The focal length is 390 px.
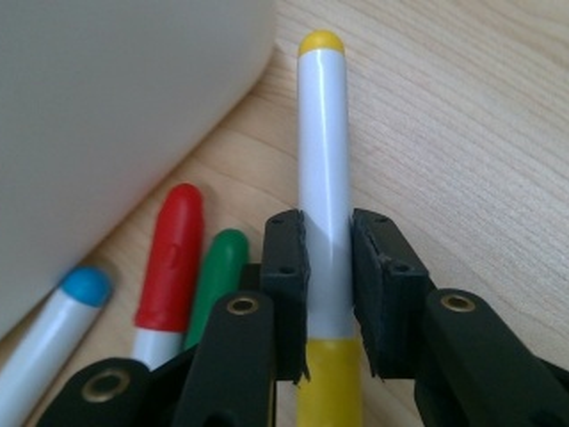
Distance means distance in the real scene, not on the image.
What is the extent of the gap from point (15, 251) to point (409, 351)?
10.3 cm

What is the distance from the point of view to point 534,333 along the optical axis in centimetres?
11.0

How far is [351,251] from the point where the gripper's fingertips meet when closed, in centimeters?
1.9

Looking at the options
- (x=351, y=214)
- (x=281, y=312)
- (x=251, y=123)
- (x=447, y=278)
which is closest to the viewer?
(x=281, y=312)

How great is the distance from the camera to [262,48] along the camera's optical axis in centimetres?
12.3

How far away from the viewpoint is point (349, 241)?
93 millimetres

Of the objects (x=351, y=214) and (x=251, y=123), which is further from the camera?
(x=251, y=123)

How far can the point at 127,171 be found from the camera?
11.5 centimetres

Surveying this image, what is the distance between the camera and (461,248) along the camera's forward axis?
120mm

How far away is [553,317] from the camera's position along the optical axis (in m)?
0.110

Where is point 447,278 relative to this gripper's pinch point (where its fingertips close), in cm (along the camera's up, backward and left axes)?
(-1.3, -0.6, -3.9)

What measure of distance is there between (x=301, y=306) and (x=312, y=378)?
2.2cm

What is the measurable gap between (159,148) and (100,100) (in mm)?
29

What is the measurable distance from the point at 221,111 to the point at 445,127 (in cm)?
7.6

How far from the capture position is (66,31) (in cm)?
7.4

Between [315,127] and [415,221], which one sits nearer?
[315,127]

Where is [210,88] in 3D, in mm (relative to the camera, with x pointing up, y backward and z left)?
(38, -117, 22)

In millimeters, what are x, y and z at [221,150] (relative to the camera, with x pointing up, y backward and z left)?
(23, -143, 23)

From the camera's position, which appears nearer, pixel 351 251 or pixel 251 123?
pixel 351 251

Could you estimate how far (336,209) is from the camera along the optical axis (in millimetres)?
94

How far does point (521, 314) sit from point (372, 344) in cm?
6.3

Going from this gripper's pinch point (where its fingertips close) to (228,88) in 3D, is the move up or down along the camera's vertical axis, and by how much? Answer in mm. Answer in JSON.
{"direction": "up", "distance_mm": 46}

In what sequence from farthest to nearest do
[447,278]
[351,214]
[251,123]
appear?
[251,123] > [447,278] > [351,214]

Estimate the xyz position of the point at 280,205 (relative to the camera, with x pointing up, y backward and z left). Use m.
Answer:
(0.003, -0.134, 0.001)

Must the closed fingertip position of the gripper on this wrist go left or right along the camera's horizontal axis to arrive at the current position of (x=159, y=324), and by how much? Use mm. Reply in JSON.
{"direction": "left", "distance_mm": 49}

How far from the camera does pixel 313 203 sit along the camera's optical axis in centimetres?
9.6

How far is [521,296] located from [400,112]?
0.231 ft
